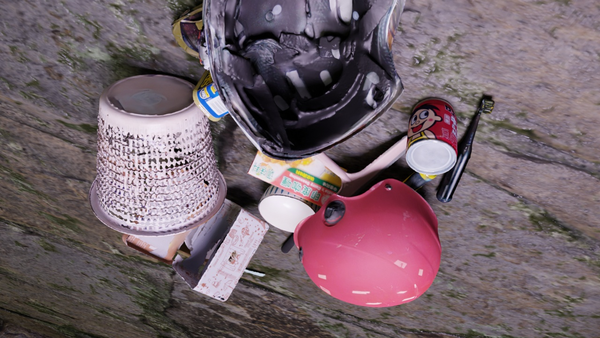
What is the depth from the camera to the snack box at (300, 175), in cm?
74.1
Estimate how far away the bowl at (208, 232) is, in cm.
95.3
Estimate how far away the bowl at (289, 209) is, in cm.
81.5
